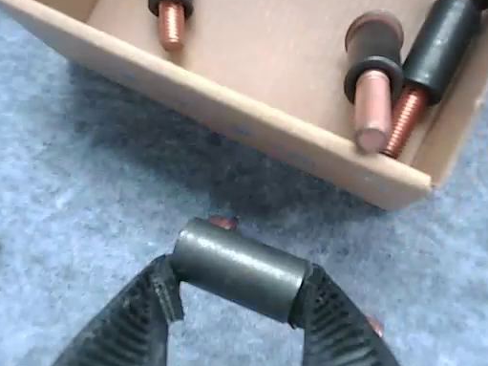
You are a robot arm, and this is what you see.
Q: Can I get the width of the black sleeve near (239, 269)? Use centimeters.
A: The black sleeve near (239, 269): about 1.7 cm.
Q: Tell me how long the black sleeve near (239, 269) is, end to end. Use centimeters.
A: It measures roughly 3.5 cm.
